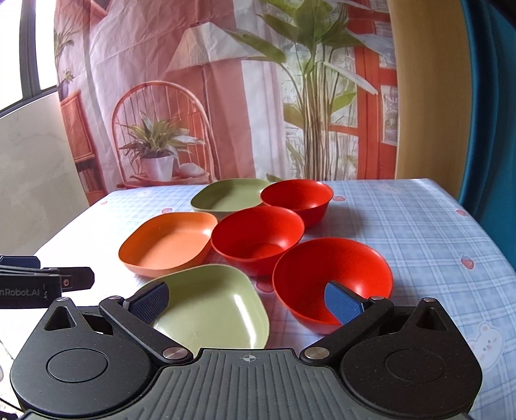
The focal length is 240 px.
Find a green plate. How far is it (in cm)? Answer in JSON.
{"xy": [224, 197], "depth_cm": 51.5}
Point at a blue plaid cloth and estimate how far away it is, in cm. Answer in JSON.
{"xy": [438, 253], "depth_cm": 27.0}
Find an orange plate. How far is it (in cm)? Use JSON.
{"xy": [171, 242], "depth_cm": 38.9}
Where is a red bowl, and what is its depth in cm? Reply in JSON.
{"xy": [302, 274], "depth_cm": 25.8}
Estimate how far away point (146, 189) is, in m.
0.66
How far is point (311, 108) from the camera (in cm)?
53.9
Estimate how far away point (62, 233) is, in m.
0.49
